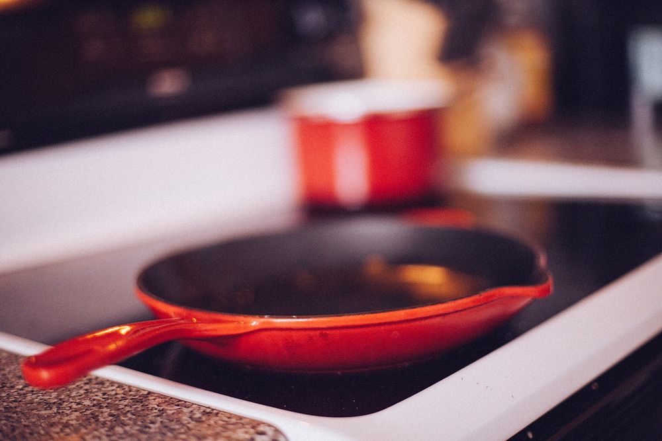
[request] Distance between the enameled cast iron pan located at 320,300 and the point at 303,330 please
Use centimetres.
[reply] 17.8 centimetres.
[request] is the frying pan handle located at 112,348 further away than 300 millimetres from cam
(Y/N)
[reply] Y.
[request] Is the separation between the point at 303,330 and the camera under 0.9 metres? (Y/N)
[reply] Y.
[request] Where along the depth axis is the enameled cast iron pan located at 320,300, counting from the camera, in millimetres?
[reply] 769 millimetres.
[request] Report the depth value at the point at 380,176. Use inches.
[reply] 40.2 inches.
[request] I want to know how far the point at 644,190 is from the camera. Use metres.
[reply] 1.015 metres.
